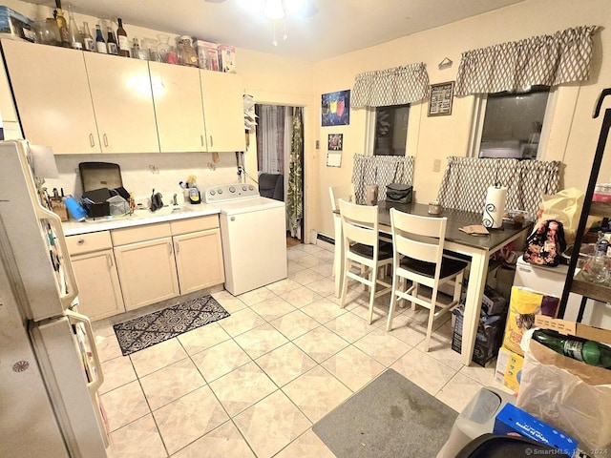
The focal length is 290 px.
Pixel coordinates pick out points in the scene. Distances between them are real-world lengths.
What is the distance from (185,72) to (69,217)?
5.33 ft

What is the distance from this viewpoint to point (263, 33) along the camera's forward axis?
2.81 meters

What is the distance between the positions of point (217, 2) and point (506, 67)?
2288mm

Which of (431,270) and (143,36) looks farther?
(143,36)

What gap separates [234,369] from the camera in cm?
202

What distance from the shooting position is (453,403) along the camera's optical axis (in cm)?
173

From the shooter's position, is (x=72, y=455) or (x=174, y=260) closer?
(x=72, y=455)

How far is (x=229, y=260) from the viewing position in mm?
2910

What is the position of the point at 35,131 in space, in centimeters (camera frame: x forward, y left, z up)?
(214, 200, 73)

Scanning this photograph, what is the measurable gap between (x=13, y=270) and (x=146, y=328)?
1.90 meters

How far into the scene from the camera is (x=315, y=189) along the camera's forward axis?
4.32 meters

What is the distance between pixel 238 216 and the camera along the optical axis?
111 inches

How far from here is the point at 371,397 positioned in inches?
70.3

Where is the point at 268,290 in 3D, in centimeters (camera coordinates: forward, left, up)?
(311, 40, -67)

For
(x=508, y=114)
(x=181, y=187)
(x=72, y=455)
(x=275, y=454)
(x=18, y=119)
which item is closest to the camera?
(x=72, y=455)

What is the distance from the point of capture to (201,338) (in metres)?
2.36

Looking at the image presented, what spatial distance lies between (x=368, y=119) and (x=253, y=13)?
174 cm

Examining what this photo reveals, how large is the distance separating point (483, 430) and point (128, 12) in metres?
3.46

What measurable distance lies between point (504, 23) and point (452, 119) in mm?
768

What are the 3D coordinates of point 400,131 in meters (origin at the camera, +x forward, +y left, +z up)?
(3.26, -1.08, 1.11)

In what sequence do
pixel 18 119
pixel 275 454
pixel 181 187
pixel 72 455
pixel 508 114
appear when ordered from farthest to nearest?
1. pixel 181 187
2. pixel 508 114
3. pixel 18 119
4. pixel 275 454
5. pixel 72 455

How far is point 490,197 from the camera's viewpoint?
7.14 feet

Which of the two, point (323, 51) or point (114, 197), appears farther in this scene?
point (323, 51)
